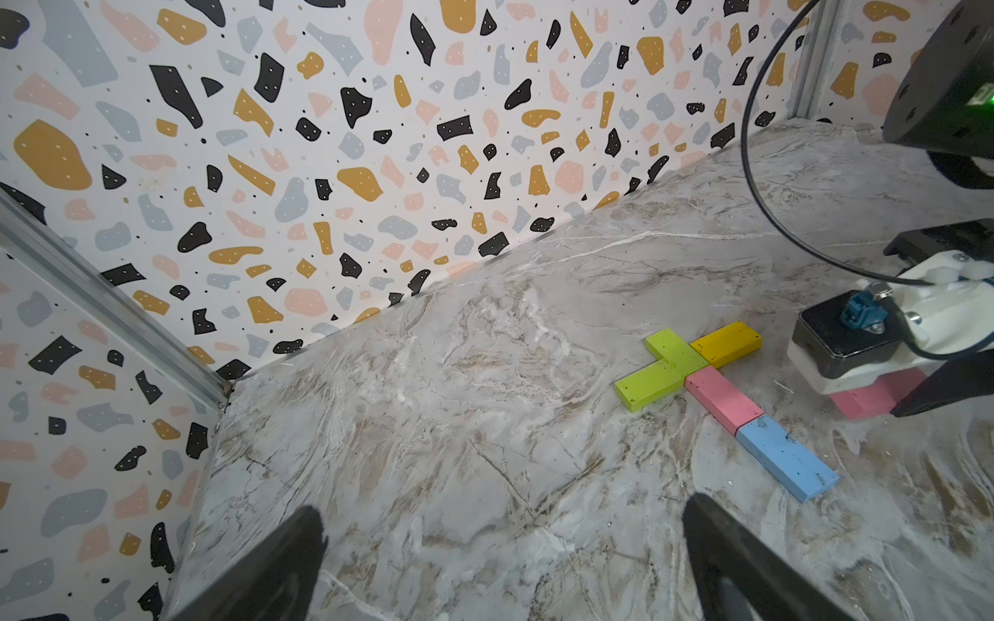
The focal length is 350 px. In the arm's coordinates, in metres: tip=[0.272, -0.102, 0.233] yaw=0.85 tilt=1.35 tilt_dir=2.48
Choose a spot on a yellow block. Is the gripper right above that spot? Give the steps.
Yellow block: pixel (736, 339)
Spot straight below the gripper: below the picture
Offset right in the picture ≈ 0.208 m
Offset up in the picture ≈ 0.220 m
Picture right, in the arm's axes = (cos(yaw), sin(yaw)) = (cos(0.85), sin(0.85)) = (0.660, 0.751)
Picture up, in the arm's axes = (-sin(yaw), cos(yaw)) = (-0.751, 0.660)
Move = offset right · picture right + offset up · picture up = 0.208 · (0.660, 0.751) + 0.220 · (-0.751, 0.660) = (-0.028, 0.301) m
New position = tip + move = (0.272, -0.102) + (-0.028, 0.301) = (0.244, 0.199) m
Length of the move = √((-0.028)² + 0.301²) = 0.302 m
Lined up (within 0.02 m)? 0.302 ≥ 0.02, so no
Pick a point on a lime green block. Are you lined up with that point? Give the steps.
Lime green block: pixel (657, 380)
Spot straight below the gripper: below the picture
Offset right in the picture ≈ 0.118 m
Offset up in the picture ≈ 0.188 m
Picture right, in the arm's axes = (cos(yaw), sin(yaw)) = (cos(0.85), sin(0.85)) = (0.660, 0.751)
Picture up, in the arm's axes = (-sin(yaw), cos(yaw)) = (-0.751, 0.660)
Move = offset right · picture right + offset up · picture up = 0.118 · (0.660, 0.751) + 0.188 · (-0.751, 0.660) = (-0.063, 0.213) m
New position = tip + move = (0.272, -0.102) + (-0.063, 0.213) = (0.209, 0.111) m
Length of the move = √((-0.063)² + 0.213²) = 0.222 m
Lined up (within 0.02 m)? 0.222 ≥ 0.02, so no
